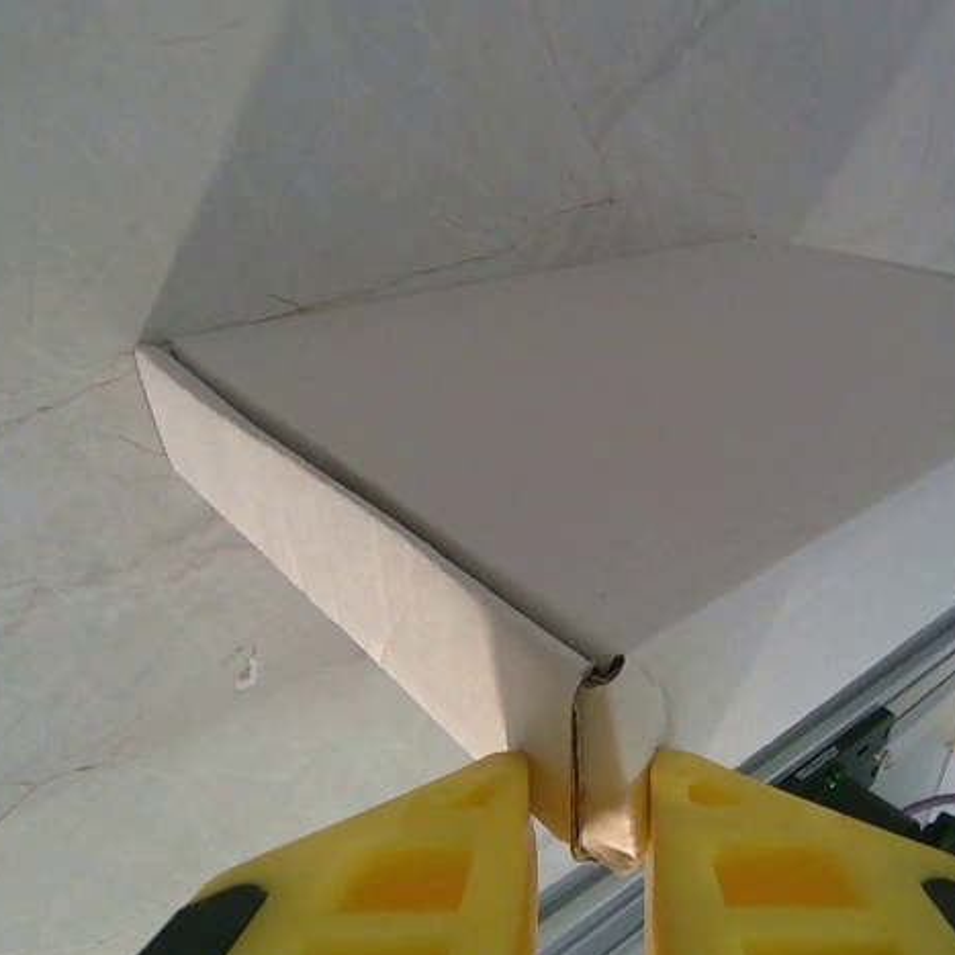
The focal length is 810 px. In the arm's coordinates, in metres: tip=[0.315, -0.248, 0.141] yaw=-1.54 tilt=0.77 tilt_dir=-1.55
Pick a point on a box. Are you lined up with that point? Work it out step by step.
Box: pixel (655, 452)
Where the gripper would land if it went straight down: (588, 797)
Gap right in the picture ≈ 0.034 m
Gap up in the picture ≈ 0.027 m
Picture right, in the arm's axes = (cos(yaw), sin(yaw)) = (cos(-1.54), sin(-1.54)) = (0.031, -1.000)
Picture up, in the arm's axes = (-sin(yaw), cos(yaw)) = (1.000, 0.031)
Move = gap right · picture right + gap up · picture up = 0.034 · (0.031, -1.000) + 0.027 · (1.000, 0.031) = (0.028, -0.033) m
New position = tip + move = (0.315, -0.248) + (0.028, -0.033) = (0.343, -0.281) m
Length of the move = √(0.028² + (-0.033)²) = 0.043 m
Lined up (within 0.02 m)? 0.043 ≥ 0.02, so no
